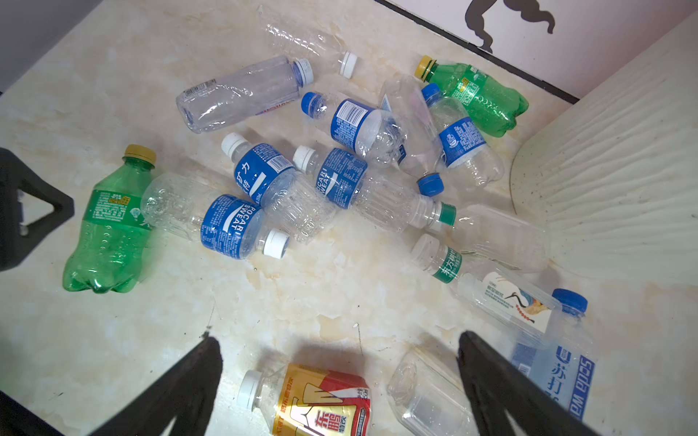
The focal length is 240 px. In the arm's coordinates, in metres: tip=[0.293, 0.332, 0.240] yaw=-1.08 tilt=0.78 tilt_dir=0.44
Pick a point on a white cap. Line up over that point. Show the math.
White cap: at (253, 376)
Spot straight below the gripper: (327, 307)
Gap right in the picture: about -0.076 m
Gap up in the picture: about -0.060 m
Picture right, in the arm's axes = (cos(yaw), sin(yaw)) = (cos(-1.08), sin(-1.08)) = (0.471, -0.882)
Picture up, in the arm's axes = (-sin(yaw), cos(yaw)) = (0.882, 0.471)
Move = gap right * picture right + gap up * picture up = -0.076 * (0.471, -0.882) + (-0.060) * (0.882, 0.471) = (-0.089, 0.039) m
Goal = tip + move = (0.293, 0.332) + (-0.089, 0.039) = (0.204, 0.371) m
Distance to move = sqrt((-0.089)^2 + 0.039^2) = 0.097 m
Lined up to begin with (within 0.02 m)? 0.097 >= 0.02, so no
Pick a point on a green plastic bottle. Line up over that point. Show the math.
Green plastic bottle: at (105, 262)
Spot straight below the gripper: (327, 307)
Gap right in the picture: about -0.234 m
Gap up in the picture: about 0.046 m
Picture right, in the arm's axes = (cos(yaw), sin(yaw)) = (cos(-1.08), sin(-1.08)) = (0.471, -0.882)
Picture up, in the arm's axes = (-sin(yaw), cos(yaw)) = (0.882, 0.471)
Move = gap right * picture right + gap up * picture up = -0.234 * (0.471, -0.882) + 0.046 * (0.882, 0.471) = (-0.070, 0.228) m
Goal = tip + move = (0.293, 0.332) + (-0.070, 0.228) = (0.223, 0.560) m
Distance to move = sqrt((-0.070)^2 + 0.228^2) = 0.239 m
Lined up to begin with (within 0.02 m)? 0.239 >= 0.02, so no
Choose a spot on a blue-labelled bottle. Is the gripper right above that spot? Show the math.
Blue-labelled bottle: at (185, 208)
Spot straight below the gripper: (327, 307)
Gap right in the picture: about -0.165 m
Gap up in the picture: about 0.105 m
Picture right, in the arm's axes = (cos(yaw), sin(yaw)) = (cos(-1.08), sin(-1.08)) = (0.471, -0.882)
Picture up, in the arm's axes = (-sin(yaw), cos(yaw)) = (0.882, 0.471)
Move = gap right * picture right + gap up * picture up = -0.165 * (0.471, -0.882) + 0.105 * (0.882, 0.471) = (0.015, 0.195) m
Goal = tip + move = (0.293, 0.332) + (0.015, 0.195) = (0.308, 0.527) m
Distance to move = sqrt(0.015^2 + 0.195^2) = 0.196 m
Lined up (within 0.02 m)? 0.196 >= 0.02, so no
